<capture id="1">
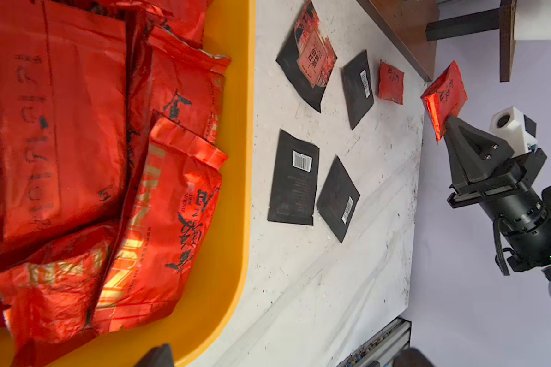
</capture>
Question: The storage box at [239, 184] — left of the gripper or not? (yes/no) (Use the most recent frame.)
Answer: yes

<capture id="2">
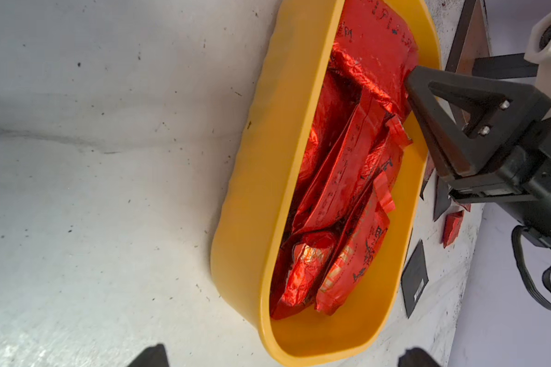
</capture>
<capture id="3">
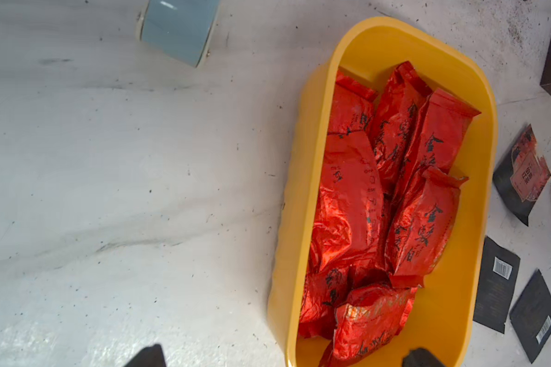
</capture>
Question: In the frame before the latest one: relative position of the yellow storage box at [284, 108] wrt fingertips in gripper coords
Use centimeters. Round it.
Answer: left by 0, up by 5 and forward by 11

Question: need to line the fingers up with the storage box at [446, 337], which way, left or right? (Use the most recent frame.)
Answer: right

